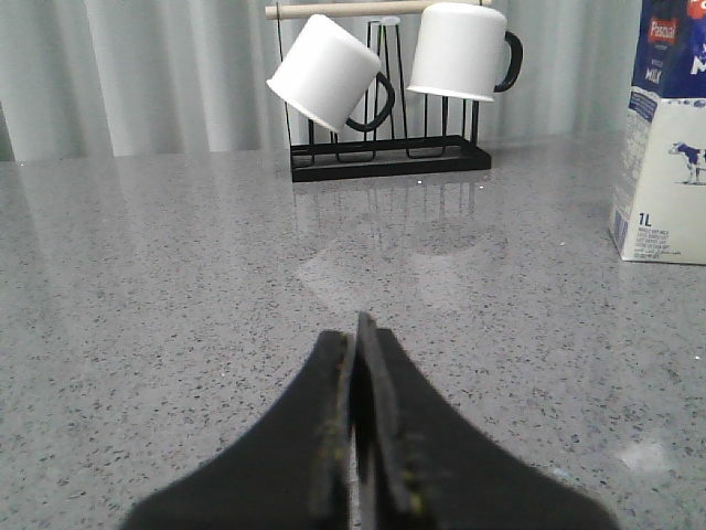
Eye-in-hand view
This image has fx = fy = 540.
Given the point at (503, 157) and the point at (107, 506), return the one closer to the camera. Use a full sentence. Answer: For the point at (503, 157) versus the point at (107, 506), closer to the camera is the point at (107, 506).
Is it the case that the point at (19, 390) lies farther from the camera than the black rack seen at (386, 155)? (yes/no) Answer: no
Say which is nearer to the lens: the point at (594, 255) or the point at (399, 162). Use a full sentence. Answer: When the point at (594, 255) and the point at (399, 162) are compared by distance to the camera, the closer is the point at (594, 255).
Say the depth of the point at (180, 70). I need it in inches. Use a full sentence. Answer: From where the picture was taken, the point at (180, 70) is about 29.4in away.
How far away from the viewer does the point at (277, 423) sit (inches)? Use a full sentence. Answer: The point at (277, 423) lies at roughly 3.0in from the camera.
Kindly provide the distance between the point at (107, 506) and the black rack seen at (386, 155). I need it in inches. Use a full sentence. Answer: Between the point at (107, 506) and the black rack seen at (386, 155), the distance is 21.9in.
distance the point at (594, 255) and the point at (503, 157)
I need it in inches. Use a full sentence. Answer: The estimated distance from the point at (503, 157) to the point at (594, 255) is 11.7in.
